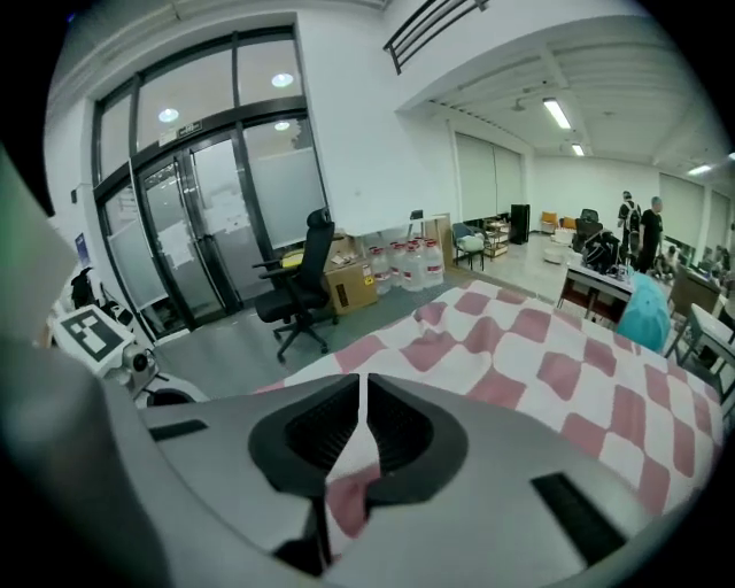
the spot at (x=356, y=199) or the spot at (x=490, y=152) in front = spot at (x=356, y=199)
distant one of the spot at (x=379, y=262), the spot at (x=502, y=399) = spot at (x=379, y=262)
camera depth of the spot at (x=392, y=288) (feet) = 7.1
nearest pick (the spot at (x=371, y=234), the spot at (x=442, y=211)) = spot at (x=371, y=234)
point-to-point distance the spot at (x=379, y=262)–the spot at (x=356, y=199) (feet) = 3.1
distance between the spot at (x=442, y=211) and the spot at (x=502, y=399) (feet) = 10.6
